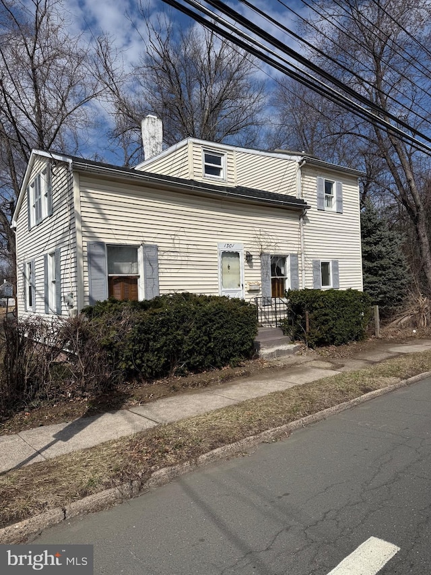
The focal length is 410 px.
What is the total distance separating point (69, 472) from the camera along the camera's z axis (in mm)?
4168

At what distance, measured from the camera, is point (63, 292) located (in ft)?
35.8

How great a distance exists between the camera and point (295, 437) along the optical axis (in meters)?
5.40

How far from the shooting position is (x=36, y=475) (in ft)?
13.6

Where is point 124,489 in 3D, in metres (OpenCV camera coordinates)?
(-0.85, 1.91, 3.91)

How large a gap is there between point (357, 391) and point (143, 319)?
405 cm

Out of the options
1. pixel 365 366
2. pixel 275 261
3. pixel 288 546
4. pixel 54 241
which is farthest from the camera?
pixel 275 261

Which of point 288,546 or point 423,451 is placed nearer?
point 288,546

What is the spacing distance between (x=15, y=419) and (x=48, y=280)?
6803 millimetres

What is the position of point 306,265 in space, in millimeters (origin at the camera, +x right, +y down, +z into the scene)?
(3337, -819, 15273)

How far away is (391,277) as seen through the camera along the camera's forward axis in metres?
19.0

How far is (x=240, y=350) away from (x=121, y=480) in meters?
5.70

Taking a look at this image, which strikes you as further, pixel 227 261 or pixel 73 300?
pixel 227 261

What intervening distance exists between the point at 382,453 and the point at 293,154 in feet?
48.7

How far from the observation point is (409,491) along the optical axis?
3793mm

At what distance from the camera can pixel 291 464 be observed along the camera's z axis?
4.52 m

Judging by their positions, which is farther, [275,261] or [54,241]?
[275,261]

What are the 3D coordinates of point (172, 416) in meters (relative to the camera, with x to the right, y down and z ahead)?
(-0.63, 1.89, 6.10)

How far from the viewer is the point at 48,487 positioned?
3.86 metres

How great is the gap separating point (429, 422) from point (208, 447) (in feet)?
10.5

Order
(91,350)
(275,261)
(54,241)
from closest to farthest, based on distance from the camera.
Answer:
(91,350)
(54,241)
(275,261)

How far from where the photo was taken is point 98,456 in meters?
4.54

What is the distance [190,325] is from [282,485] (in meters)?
4.74
